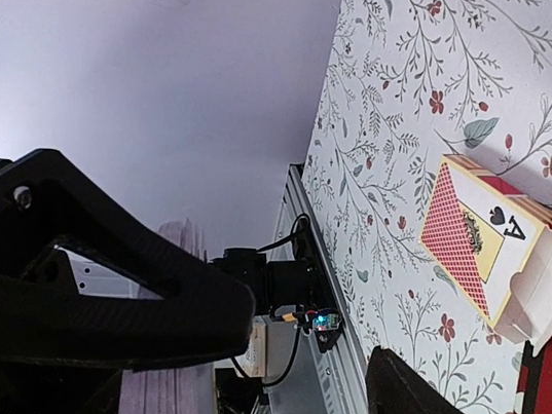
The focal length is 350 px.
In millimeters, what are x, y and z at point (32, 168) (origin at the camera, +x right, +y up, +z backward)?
(-66, 10, -79)

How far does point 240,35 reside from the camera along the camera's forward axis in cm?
45.4

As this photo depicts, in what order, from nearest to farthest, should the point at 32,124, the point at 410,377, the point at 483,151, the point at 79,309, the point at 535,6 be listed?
the point at 79,309 < the point at 410,377 < the point at 535,6 < the point at 483,151 < the point at 32,124

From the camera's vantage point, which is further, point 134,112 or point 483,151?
point 134,112

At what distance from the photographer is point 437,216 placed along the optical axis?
0.681ft

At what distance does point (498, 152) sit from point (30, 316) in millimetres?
224

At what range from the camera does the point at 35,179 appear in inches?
2.99

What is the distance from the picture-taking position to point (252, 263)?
429mm

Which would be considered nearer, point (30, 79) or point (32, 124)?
point (30, 79)

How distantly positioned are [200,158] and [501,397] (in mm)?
538

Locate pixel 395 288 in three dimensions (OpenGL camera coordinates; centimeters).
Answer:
(10.5, -7.2, -29.2)

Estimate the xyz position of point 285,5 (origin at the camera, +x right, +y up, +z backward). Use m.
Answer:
(0.016, 0.280, -0.434)

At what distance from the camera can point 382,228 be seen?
1.038ft

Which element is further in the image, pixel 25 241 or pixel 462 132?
pixel 462 132

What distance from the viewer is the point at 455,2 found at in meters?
0.196

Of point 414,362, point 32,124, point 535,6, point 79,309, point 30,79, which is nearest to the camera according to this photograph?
point 79,309

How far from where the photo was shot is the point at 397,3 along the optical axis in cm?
26.6

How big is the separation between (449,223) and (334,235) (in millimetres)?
236

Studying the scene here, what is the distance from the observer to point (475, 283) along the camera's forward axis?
170 millimetres

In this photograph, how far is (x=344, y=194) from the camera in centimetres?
39.8

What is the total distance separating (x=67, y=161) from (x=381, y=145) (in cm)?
28.1

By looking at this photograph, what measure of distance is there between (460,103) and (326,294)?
291 mm

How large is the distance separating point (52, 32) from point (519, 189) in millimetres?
556
